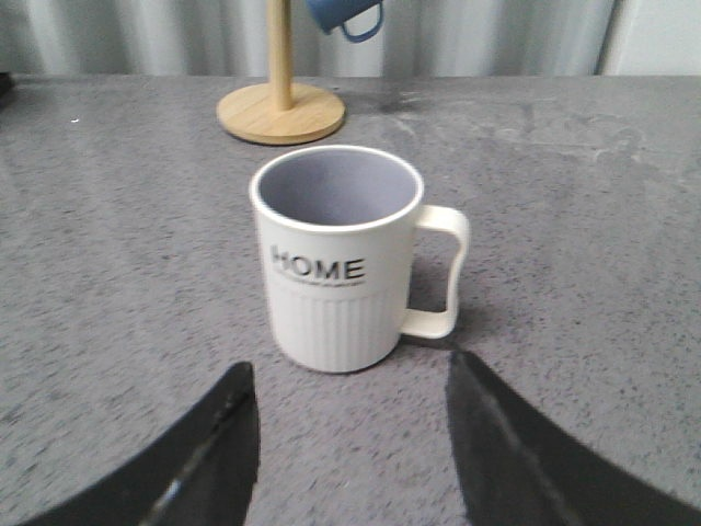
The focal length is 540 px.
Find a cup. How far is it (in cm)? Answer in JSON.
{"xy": [340, 210], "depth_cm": 31.6}
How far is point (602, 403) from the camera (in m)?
0.279
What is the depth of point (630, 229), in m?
0.404
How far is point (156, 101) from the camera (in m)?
0.592
